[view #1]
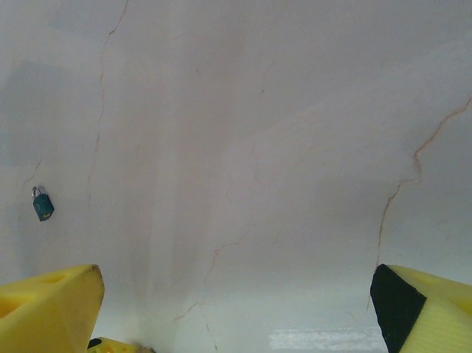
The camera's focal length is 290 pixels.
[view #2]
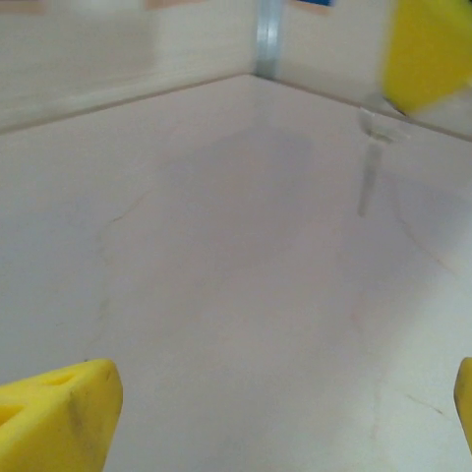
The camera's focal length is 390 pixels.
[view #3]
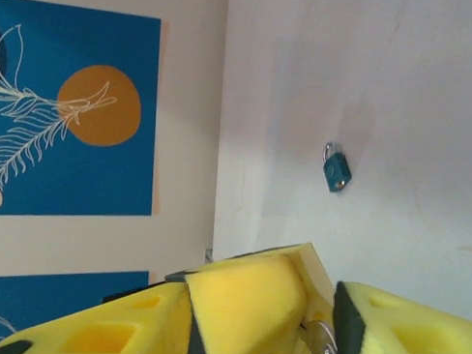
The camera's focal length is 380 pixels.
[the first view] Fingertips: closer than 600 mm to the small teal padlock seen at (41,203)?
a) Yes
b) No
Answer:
a
